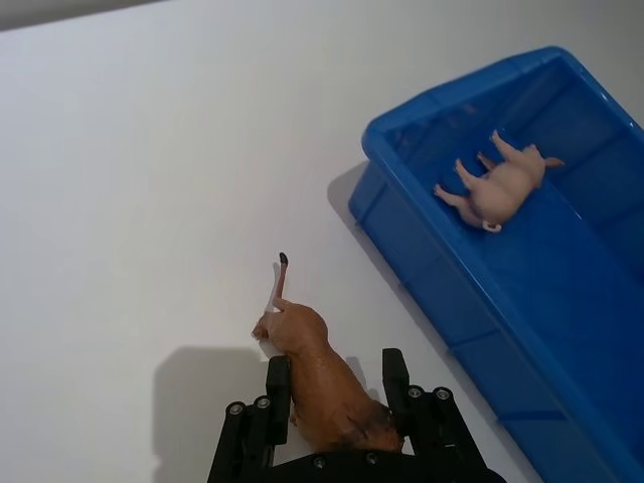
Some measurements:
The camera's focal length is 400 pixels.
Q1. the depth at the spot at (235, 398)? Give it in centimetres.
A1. 19.7 centimetres

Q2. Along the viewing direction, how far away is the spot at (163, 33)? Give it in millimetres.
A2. 273 millimetres

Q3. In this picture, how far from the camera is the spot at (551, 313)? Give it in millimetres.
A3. 257 millimetres

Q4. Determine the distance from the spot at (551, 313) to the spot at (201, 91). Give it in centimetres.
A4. 27.3 centimetres

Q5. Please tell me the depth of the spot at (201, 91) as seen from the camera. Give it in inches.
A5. 10.4 inches

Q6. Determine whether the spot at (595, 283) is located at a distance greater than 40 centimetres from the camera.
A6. No

